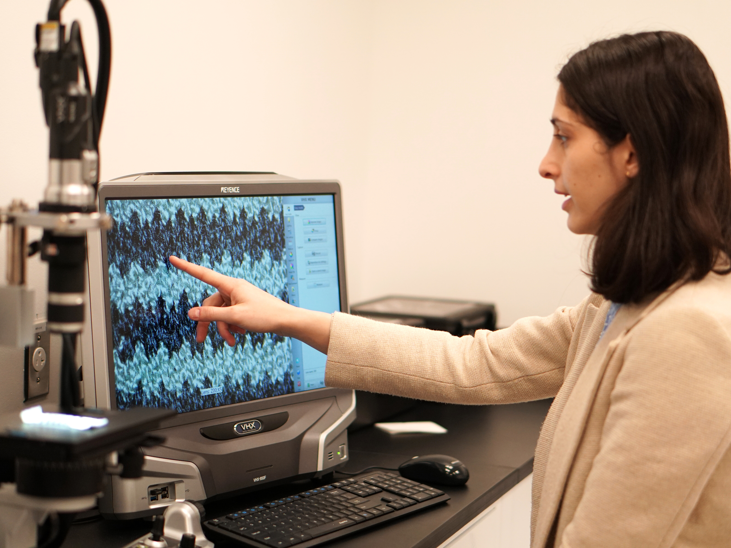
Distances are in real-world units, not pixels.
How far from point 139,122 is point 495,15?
122 centimetres

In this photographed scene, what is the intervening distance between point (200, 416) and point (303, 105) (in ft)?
3.41

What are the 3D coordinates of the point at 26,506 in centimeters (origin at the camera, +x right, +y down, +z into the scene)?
(-34, 23, 71)

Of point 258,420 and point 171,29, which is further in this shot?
point 171,29

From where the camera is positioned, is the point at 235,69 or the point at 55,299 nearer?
the point at 55,299

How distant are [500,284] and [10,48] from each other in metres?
1.53

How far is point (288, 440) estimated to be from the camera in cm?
122

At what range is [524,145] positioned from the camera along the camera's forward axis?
214 centimetres

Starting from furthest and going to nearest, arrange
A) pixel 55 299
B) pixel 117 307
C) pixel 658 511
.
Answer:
1. pixel 117 307
2. pixel 658 511
3. pixel 55 299

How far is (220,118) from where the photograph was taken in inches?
64.0

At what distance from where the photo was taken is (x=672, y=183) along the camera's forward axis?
35.9 inches

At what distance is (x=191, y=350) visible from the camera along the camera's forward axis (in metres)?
1.15

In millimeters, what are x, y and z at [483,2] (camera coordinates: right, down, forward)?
(361, -829, 2167)

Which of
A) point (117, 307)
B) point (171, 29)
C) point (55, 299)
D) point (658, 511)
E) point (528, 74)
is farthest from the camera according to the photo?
point (528, 74)

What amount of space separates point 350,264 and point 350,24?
0.74m

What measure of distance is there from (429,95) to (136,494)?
1.61 metres

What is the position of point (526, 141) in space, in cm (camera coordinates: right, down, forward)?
(49, -40, 214)

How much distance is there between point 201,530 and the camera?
94 centimetres

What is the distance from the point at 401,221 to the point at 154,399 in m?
1.36

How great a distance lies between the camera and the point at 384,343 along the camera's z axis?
1191mm

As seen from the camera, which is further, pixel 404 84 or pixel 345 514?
pixel 404 84

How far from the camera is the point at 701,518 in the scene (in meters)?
0.90

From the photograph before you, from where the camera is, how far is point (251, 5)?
1.70m
